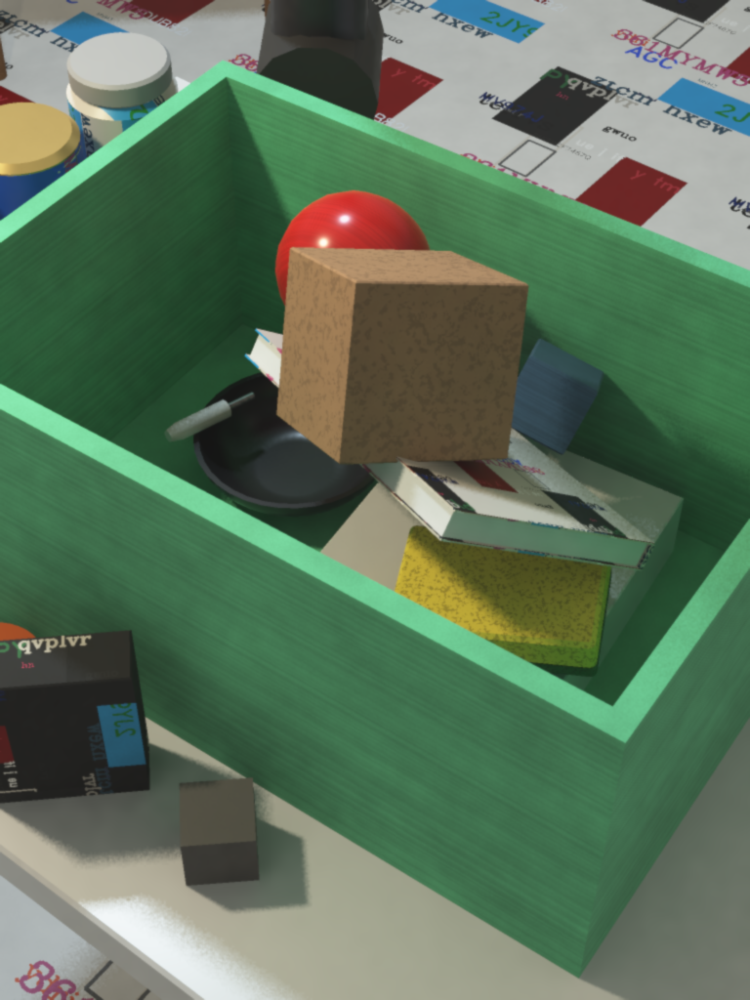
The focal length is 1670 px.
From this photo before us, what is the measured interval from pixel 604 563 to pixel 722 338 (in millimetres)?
130

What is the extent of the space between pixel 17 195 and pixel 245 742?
33.9 centimetres

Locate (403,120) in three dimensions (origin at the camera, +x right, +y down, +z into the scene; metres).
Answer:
(0.038, -0.498, 2.200)

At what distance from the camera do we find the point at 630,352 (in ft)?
2.673

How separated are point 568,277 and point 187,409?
241 mm

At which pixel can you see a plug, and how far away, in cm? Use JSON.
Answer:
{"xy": [204, 418], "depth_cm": 87.4}

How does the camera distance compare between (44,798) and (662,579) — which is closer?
(44,798)

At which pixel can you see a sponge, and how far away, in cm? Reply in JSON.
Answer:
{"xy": [512, 599], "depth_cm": 74.5}

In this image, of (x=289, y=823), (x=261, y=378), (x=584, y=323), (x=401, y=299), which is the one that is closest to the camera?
(x=401, y=299)

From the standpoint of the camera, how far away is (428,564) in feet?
2.506

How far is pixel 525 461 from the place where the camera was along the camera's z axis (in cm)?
77.0

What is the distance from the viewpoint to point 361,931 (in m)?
0.716

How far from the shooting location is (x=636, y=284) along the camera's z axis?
78.6 cm

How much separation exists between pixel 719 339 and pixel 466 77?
1.575 meters

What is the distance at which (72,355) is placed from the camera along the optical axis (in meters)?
0.852

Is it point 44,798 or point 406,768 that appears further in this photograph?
point 44,798

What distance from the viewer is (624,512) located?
2.709 feet

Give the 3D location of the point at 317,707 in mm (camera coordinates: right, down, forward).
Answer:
(-24, 85, 690)

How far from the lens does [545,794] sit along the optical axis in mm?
629
